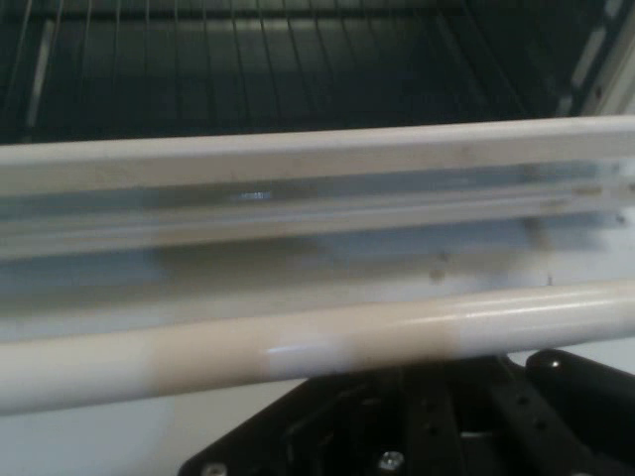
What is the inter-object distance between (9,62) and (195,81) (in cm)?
15.8

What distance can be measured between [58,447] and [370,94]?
37.9 cm

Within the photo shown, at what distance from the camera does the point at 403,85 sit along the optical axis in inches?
21.98

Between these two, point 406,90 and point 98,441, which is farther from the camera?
point 406,90

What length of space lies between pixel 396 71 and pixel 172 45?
8.40 inches

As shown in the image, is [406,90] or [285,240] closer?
[285,240]

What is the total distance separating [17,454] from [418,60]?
1.530 ft

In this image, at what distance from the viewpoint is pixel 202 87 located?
53.4 centimetres

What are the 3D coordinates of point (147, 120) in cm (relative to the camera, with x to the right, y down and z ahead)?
(-14.2, -9.7, 50.1)

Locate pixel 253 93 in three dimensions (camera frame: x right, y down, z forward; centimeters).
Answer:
(-5.7, -12.8, 53.5)

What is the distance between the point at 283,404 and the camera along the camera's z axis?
0.400 ft

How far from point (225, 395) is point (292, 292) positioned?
84 millimetres

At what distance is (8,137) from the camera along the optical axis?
1.556 ft

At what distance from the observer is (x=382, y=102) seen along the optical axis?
54.2cm

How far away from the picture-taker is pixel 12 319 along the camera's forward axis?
37.5 centimetres

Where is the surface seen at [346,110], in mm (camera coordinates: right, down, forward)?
(25, -112, 531)

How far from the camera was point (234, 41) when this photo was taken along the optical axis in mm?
583

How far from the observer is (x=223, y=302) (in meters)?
0.40

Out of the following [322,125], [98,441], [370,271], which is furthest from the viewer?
[322,125]

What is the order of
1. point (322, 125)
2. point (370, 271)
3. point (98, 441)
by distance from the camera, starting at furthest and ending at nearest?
1. point (322, 125)
2. point (370, 271)
3. point (98, 441)

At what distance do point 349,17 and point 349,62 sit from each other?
77 mm

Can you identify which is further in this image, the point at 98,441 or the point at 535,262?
the point at 535,262

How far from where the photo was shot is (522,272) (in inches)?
16.97
